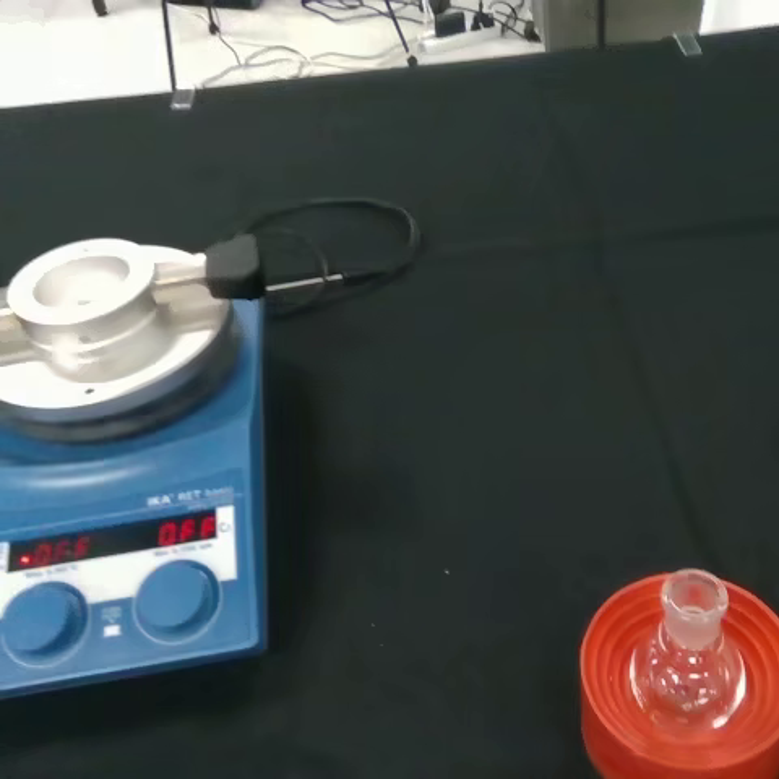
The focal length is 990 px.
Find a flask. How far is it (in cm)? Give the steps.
Pixel: (692, 669)
Edge pixels: (630, 666), (732, 641)
Size in pixels = sqrt((732 - 630)^2 + (666 - 641)^2) = 105 px
Real size: about 4.6 cm
Distance = focal length * real size / size in pixels = 990 * 4.6 / 105 = 43.4 cm
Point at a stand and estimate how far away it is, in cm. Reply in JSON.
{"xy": [765, 703], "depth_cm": 42.4}
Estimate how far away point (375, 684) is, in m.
0.485
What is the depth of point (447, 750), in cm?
45.9
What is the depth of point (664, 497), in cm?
56.5
